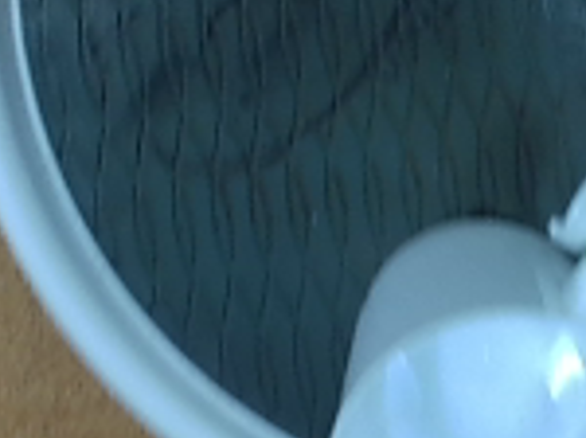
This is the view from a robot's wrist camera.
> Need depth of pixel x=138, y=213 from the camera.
12.4 inches
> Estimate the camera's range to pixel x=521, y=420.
12.0 inches
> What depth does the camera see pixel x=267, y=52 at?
11.9 inches
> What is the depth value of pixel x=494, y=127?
11.9 inches
